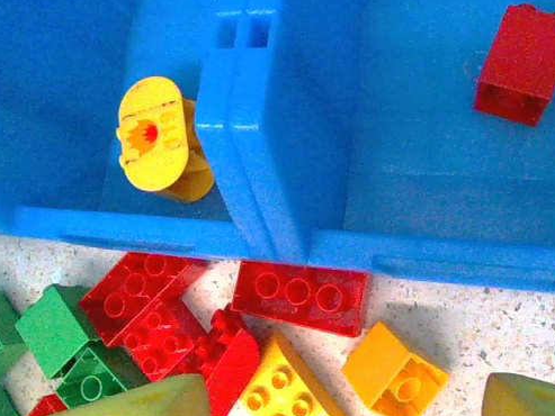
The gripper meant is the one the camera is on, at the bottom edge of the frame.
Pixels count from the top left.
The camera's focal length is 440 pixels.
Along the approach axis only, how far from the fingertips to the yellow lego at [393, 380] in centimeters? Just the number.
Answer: 7.8
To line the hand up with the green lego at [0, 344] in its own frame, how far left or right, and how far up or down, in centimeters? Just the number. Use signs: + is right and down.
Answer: [-19.1, 9.1]
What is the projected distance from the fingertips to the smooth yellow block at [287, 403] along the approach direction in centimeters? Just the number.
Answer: 8.2
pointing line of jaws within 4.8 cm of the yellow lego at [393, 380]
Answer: nope
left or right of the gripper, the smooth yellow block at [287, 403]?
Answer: left
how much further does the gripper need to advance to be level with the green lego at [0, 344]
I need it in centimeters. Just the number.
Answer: 12.2
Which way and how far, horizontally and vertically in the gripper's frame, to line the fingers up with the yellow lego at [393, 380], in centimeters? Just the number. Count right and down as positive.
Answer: [2.3, 7.3]
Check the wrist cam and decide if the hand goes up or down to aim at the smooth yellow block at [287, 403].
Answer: down
